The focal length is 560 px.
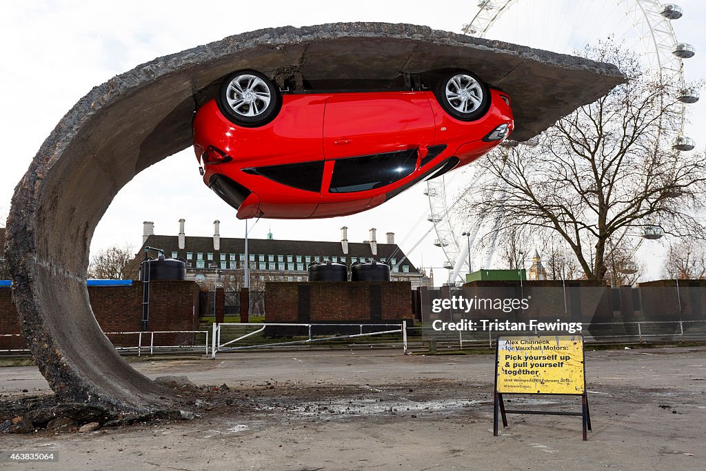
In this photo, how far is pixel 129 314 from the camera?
24.5 meters

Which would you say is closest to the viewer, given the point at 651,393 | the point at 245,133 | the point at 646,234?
the point at 245,133

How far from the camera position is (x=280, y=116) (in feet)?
21.8

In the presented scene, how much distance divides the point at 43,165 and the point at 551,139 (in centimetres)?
2626

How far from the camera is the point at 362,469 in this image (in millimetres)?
4227

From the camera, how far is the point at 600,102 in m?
28.0

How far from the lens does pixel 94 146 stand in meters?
6.28

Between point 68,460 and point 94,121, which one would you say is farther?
point 94,121

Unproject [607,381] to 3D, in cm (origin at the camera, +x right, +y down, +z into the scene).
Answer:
(475, 273, 1048)

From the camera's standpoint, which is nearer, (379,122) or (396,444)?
(396,444)

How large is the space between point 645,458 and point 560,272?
6105cm

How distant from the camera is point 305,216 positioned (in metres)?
7.83

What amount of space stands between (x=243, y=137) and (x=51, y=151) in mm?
2018

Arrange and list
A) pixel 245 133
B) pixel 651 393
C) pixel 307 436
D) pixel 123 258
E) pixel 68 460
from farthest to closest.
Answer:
pixel 123 258 > pixel 651 393 > pixel 245 133 > pixel 307 436 > pixel 68 460

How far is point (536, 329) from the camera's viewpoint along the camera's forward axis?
24562 millimetres

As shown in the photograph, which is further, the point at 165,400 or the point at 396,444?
the point at 165,400

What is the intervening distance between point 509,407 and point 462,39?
179 inches

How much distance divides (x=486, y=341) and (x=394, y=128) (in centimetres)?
1814

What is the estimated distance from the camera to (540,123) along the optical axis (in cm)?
798

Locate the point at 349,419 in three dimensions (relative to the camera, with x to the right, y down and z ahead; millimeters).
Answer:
(-35, 2104, 6410)

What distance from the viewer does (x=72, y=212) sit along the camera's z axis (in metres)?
6.88

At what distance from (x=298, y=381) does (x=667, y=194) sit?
72.0 ft

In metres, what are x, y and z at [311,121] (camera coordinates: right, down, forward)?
(-0.50, -1.36, 6.69)
